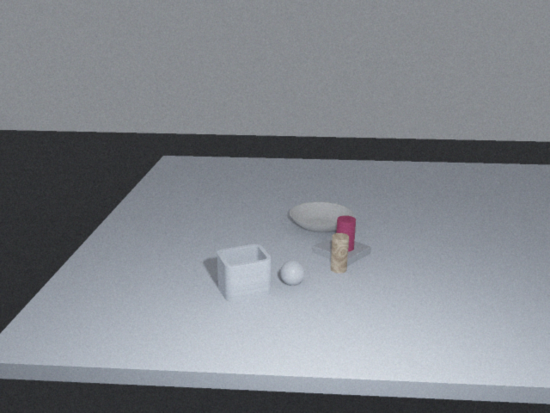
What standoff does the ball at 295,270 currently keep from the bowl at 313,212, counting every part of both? about 17 cm
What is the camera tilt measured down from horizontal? about 21 degrees
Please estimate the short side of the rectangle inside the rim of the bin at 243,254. about 5 cm
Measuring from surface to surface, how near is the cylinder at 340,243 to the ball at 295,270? about 7 cm
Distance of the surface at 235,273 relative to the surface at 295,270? about 11 cm
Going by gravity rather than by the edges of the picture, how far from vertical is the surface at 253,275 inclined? about 0 degrees
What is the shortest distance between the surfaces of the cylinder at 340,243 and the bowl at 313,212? about 12 cm
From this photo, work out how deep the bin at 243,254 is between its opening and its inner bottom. about 6 cm
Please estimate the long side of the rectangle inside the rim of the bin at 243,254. about 7 cm
